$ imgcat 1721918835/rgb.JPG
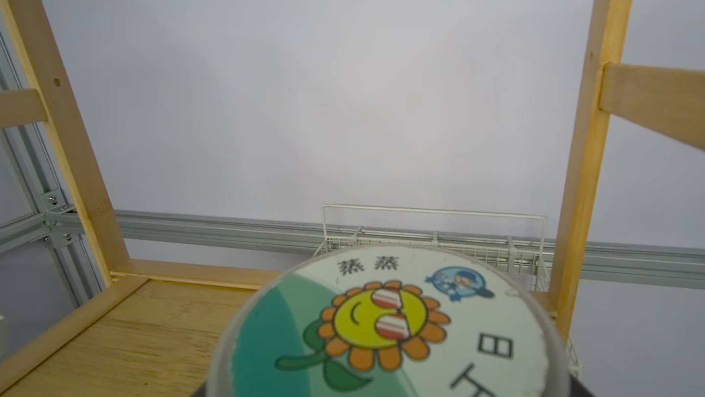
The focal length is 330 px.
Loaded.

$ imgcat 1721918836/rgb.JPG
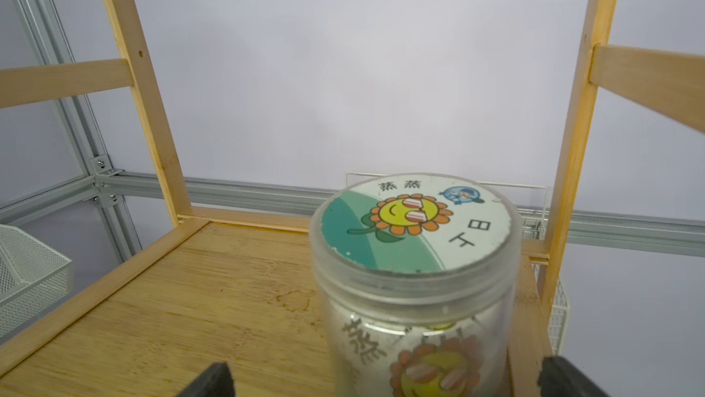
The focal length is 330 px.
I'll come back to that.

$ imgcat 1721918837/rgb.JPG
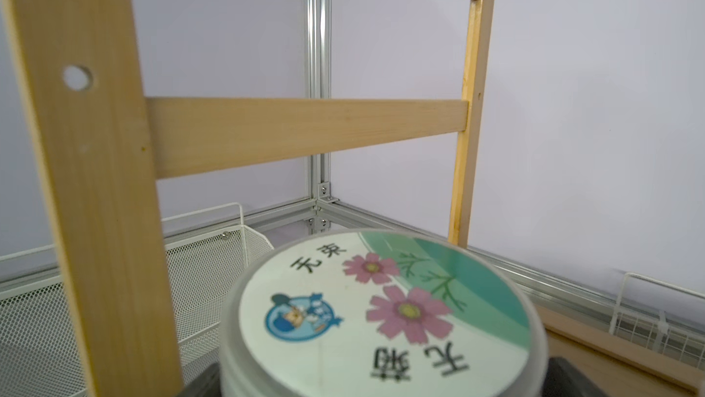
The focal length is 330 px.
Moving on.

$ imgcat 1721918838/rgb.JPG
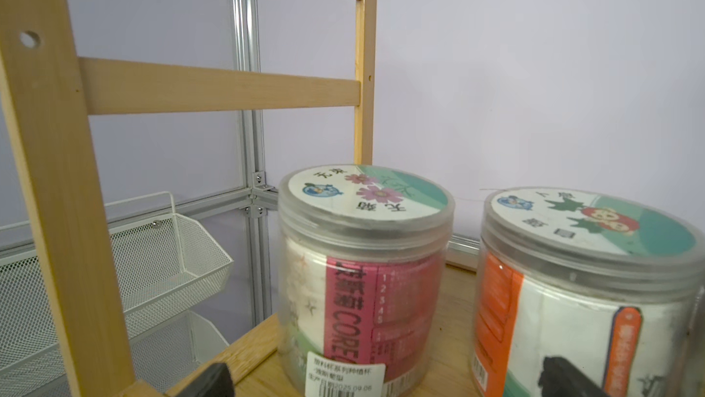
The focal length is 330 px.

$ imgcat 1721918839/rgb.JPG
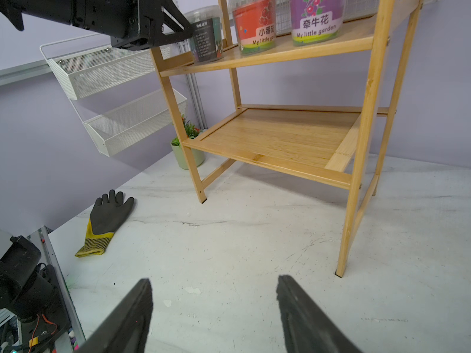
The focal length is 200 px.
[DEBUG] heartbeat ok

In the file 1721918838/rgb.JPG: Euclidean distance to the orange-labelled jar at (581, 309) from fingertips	2.8 inches
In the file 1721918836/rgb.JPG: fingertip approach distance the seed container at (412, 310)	0.5 inches
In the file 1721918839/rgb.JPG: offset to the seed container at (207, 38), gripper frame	Left: 0.5 inches / up: 5.0 inches / forward: 12.4 inches
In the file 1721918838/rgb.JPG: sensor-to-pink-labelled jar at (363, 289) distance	5.1 inches
